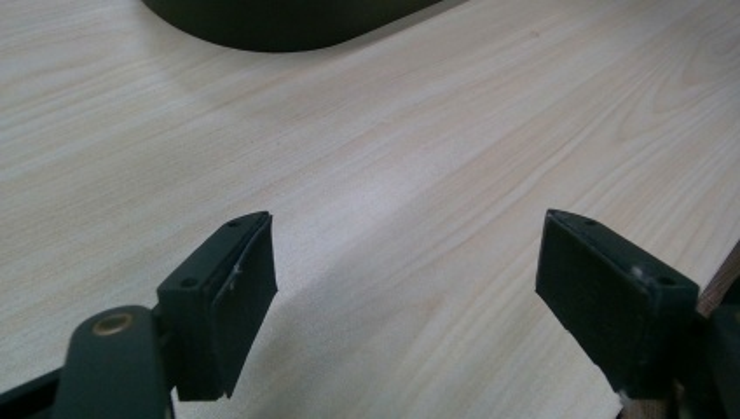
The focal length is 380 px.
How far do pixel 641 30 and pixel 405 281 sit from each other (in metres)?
0.247

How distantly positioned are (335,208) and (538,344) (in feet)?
0.302

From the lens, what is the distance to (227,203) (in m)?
0.145

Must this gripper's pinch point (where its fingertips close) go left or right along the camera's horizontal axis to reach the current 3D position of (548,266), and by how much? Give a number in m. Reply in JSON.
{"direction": "right", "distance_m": 0.034}

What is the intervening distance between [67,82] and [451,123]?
16.9 cm

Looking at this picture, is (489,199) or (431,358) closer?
(431,358)

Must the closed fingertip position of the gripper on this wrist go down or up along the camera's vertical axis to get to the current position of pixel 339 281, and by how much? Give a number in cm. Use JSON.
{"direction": "down", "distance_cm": 2.0}

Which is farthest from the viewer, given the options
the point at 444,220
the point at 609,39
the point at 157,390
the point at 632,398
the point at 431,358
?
the point at 609,39

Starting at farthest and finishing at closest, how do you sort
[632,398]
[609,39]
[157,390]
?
[609,39], [632,398], [157,390]

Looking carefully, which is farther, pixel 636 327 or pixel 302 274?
pixel 302 274

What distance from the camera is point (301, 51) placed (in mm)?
188

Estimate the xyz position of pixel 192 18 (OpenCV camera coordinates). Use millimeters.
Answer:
(-80, -87, 171)

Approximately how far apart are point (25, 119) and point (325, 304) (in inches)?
5.46

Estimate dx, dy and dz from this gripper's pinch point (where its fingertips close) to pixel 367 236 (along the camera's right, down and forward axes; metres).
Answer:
(-0.011, 0.004, 0.036)

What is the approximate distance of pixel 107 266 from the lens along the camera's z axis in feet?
0.419

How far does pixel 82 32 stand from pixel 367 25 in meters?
0.134

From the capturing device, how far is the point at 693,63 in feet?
0.792

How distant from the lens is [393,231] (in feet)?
0.496

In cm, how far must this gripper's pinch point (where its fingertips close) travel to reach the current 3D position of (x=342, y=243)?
3.9

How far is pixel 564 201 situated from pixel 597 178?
0.026 metres

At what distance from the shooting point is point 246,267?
0.079 metres

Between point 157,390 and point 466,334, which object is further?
point 466,334

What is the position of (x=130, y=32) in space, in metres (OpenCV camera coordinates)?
(-0.112, -0.083, 0.176)

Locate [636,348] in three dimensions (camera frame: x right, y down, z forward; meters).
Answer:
(0.048, 0.025, 0.067)

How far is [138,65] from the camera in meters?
0.168

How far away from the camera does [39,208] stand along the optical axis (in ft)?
0.435

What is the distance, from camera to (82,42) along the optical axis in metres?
0.169
